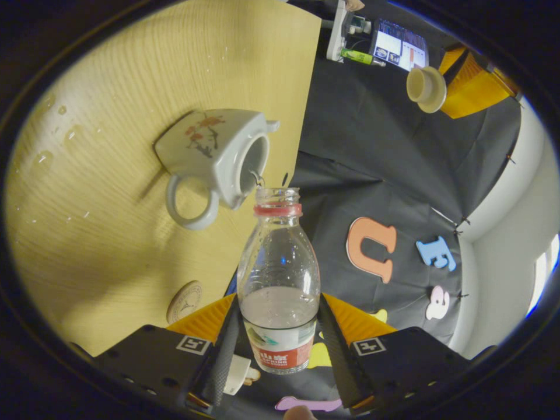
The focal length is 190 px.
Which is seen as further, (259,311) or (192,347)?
(259,311)

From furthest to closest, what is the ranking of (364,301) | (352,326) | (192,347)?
(364,301), (352,326), (192,347)

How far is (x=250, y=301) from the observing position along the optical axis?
0.103m

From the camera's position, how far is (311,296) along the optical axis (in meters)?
0.104

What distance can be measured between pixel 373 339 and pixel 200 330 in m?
0.088

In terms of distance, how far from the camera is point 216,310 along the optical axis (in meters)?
0.099

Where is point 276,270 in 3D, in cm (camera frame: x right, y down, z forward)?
(-0.2, 3.9, 10.4)

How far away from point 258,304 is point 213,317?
29 mm

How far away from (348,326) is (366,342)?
0.072 ft

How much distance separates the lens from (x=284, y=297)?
10.0 centimetres

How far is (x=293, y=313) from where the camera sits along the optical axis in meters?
0.099

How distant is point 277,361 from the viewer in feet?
0.327

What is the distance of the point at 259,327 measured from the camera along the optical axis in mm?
99

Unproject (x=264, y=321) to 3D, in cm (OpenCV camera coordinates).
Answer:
(-0.9, 7.6, 9.8)

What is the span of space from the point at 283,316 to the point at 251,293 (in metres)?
0.026

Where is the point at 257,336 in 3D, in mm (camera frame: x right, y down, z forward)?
(-15, 95, 101)

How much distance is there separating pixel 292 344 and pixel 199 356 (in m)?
0.074

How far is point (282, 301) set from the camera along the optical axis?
10.0cm

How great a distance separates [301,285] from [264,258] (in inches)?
1.11

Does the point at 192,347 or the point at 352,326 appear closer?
the point at 192,347

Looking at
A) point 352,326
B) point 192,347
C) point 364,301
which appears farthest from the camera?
point 364,301

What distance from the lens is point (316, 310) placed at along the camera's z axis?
107mm
